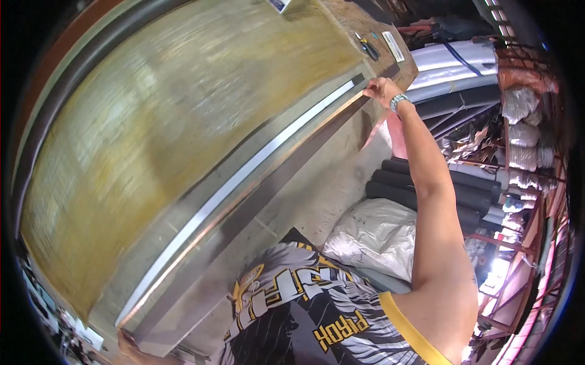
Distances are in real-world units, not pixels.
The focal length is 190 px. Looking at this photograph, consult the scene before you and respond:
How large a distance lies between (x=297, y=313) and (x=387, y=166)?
1960 millimetres

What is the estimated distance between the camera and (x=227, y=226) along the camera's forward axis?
441 mm

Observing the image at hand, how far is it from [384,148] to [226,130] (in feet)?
6.499

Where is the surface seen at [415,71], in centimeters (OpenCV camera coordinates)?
(73.6, -72.3, 79.0)

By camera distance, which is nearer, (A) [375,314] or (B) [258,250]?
(A) [375,314]

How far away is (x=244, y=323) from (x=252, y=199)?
30.1 centimetres

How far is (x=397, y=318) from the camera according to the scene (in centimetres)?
14.7

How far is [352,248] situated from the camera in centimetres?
141.0

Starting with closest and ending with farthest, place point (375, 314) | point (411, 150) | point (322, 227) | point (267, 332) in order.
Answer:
point (375, 314) → point (267, 332) → point (411, 150) → point (322, 227)

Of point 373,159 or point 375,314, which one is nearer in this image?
point 375,314

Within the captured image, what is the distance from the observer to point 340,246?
4.835ft

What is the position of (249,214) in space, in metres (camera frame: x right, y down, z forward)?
(-0.115, 0.063, 0.467)

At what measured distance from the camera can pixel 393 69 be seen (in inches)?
27.11

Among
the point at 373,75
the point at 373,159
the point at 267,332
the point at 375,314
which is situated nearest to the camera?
the point at 375,314

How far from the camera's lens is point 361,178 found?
179.6cm

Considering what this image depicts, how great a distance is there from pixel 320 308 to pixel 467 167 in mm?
2163

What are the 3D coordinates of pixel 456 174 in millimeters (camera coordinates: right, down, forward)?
(1466, -140, 1216)

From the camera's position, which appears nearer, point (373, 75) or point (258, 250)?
point (258, 250)

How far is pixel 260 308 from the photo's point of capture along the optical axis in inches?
8.75

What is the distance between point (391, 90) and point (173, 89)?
1.739ft

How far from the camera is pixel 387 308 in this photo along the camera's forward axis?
0.551 feet

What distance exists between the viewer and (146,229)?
332 millimetres

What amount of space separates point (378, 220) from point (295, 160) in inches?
44.77
